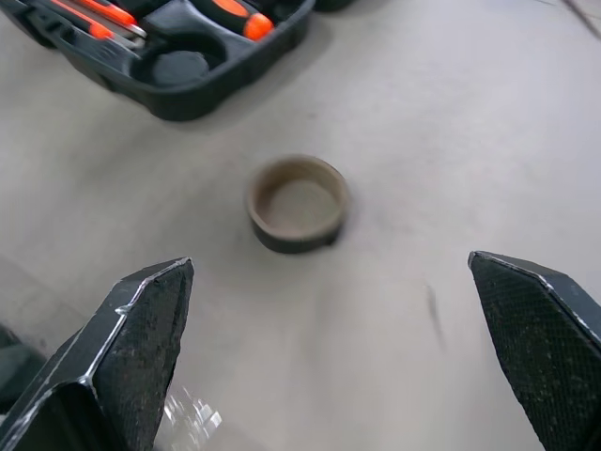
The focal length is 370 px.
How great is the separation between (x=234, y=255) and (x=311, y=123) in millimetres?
87

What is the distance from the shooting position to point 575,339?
0.06 meters

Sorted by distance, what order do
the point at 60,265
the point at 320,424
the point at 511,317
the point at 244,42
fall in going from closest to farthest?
the point at 511,317
the point at 320,424
the point at 60,265
the point at 244,42

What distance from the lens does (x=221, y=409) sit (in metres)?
0.14

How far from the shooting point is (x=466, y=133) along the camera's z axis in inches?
7.99

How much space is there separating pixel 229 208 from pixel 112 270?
0.204ft

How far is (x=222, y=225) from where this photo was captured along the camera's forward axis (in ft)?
0.60

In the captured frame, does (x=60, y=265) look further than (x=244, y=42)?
No

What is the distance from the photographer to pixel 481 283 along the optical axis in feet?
0.32

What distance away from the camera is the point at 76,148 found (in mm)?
206

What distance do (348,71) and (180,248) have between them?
0.14m

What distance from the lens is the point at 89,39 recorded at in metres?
0.22

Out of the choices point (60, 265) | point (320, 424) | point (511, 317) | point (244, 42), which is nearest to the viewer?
point (511, 317)

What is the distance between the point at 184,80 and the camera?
0.21 metres

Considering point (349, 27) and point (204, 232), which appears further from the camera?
point (349, 27)

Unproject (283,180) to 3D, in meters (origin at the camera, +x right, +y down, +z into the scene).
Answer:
(-0.007, -0.022, 0.192)

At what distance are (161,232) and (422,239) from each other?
0.12 meters

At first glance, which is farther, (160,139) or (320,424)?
(160,139)

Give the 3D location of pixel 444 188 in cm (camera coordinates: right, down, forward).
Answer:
(7.5, -1.8, 18.7)

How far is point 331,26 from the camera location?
24.5 centimetres

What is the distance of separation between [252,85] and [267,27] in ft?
0.13

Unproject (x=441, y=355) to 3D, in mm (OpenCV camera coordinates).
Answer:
(58, 52, 148)

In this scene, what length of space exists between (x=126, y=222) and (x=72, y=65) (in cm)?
12.5
